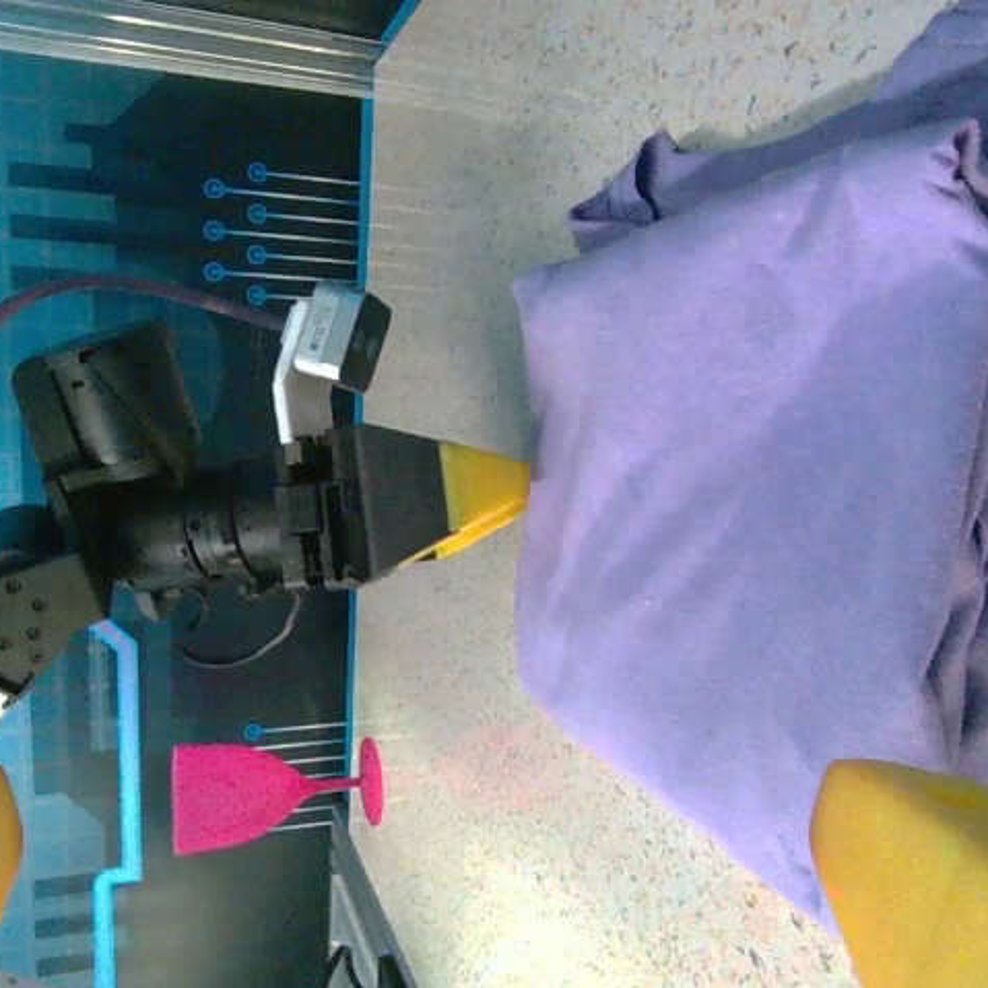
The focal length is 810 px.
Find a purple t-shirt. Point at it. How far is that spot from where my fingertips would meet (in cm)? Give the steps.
Where the fingertips would meet: at (413, 803), depth ≈ 9.3 cm
Purple t-shirt: at (770, 475), depth ≈ 21.3 cm
Ahead = object depth - fingertip depth = 21.3 - 9.3 = 12.0 cm
Right of the fingertips ≈ 9.6 cm
Down from the fingertips ≈ -4.2 cm
Total distance = √(ahead² + right² + down²) = √(12.0² + 9.6² + (-4.2)²) = 15.9 cm
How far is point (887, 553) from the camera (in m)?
0.18
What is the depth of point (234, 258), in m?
0.74
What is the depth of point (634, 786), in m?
0.32
